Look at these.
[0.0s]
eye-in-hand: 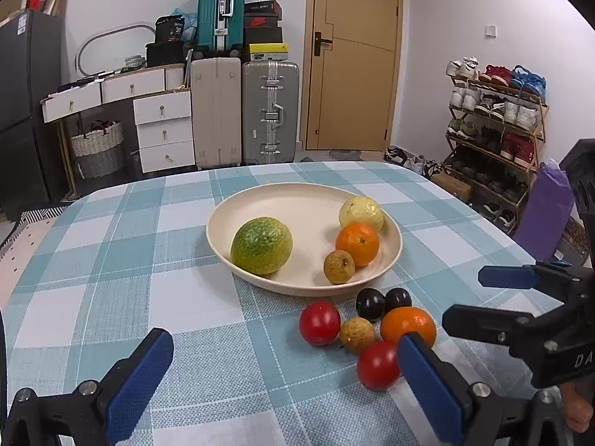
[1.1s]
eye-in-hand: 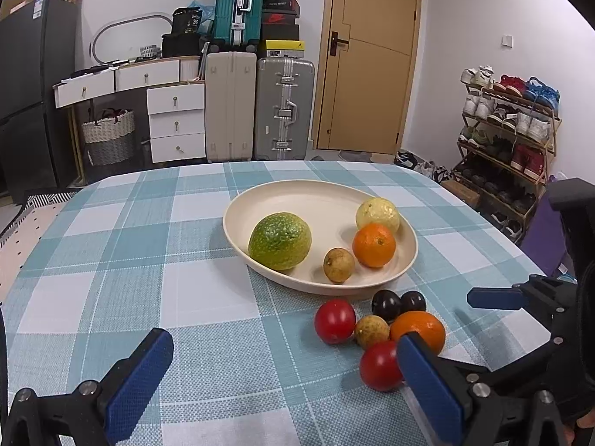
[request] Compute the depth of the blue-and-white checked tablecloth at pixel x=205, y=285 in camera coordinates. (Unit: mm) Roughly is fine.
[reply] The blue-and-white checked tablecloth at pixel x=205, y=285 sits about 229 millimetres away.
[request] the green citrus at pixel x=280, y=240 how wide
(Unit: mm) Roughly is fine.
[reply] Around 50 millimetres, I'd say.
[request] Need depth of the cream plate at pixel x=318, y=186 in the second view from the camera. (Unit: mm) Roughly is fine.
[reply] That's 365 millimetres.
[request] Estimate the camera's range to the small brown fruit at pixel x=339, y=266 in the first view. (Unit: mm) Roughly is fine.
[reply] Close to 224 millimetres.
